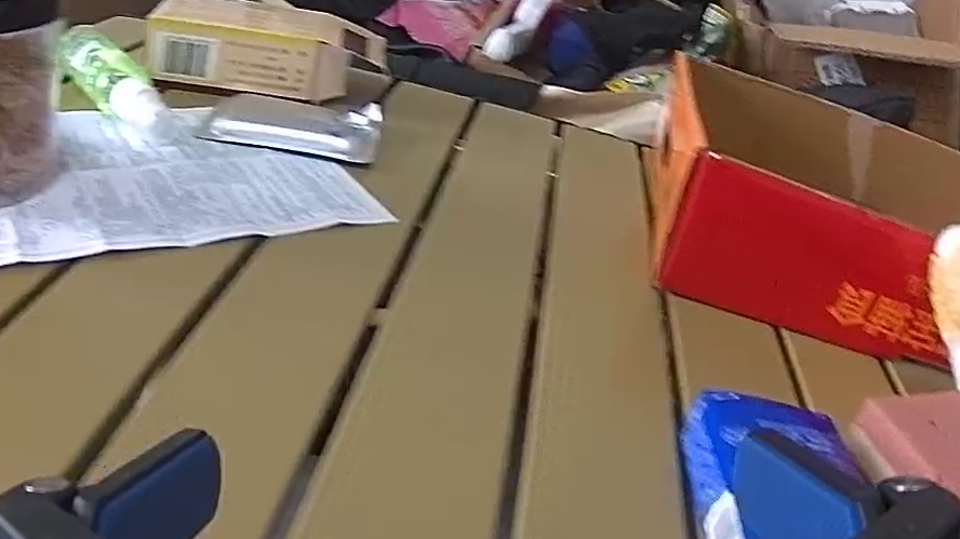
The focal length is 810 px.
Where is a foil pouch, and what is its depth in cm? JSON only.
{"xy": [293, 129], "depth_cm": 42.7}
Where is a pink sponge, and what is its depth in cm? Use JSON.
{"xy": [952, 458], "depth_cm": 24.7}
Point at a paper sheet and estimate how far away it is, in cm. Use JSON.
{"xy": [142, 210], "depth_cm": 33.1}
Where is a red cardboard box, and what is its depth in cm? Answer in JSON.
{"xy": [790, 242], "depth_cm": 35.4}
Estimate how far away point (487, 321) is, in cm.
32.4
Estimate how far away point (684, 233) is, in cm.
36.4
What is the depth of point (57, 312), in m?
0.258
